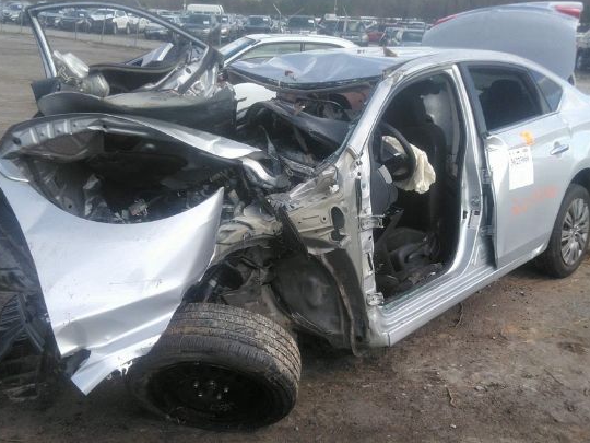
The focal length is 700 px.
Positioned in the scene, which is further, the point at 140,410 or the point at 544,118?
the point at 544,118

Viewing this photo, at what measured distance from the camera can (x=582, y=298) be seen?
4.85m

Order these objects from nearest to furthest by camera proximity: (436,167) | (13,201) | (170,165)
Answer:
(13,201)
(170,165)
(436,167)

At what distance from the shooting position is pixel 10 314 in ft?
12.3

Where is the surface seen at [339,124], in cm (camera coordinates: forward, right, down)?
(363, 23, -50)

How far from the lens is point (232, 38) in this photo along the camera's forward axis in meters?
26.7

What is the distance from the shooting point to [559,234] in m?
4.86

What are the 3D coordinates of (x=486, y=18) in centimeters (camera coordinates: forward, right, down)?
(617, 169, -178)

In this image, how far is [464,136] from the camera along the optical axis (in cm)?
404

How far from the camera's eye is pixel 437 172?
4191 mm

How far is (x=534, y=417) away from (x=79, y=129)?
2.57 m

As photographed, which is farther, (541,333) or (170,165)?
(541,333)

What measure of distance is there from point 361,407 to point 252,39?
20.9 feet

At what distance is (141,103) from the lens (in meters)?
3.53

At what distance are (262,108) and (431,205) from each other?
1183 millimetres

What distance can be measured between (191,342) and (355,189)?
1.03 metres

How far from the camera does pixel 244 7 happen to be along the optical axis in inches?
1875

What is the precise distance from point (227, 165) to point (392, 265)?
132cm

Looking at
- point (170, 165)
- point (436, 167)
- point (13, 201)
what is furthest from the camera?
point (436, 167)

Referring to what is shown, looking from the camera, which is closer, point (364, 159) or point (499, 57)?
point (364, 159)

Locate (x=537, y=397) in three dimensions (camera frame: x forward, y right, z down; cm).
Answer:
(358, 126, 91)

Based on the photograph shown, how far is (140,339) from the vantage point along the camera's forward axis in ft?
9.00

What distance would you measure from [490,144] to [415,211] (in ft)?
1.98
